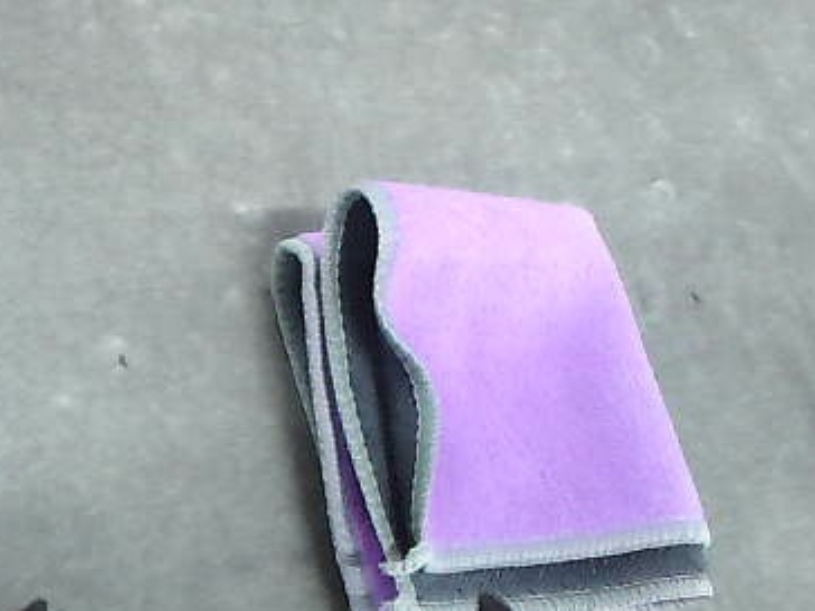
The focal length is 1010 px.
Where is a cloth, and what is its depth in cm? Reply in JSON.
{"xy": [493, 415], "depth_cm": 28.2}
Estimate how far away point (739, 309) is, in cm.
38.0
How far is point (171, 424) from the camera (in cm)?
28.6
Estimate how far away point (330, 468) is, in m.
0.284
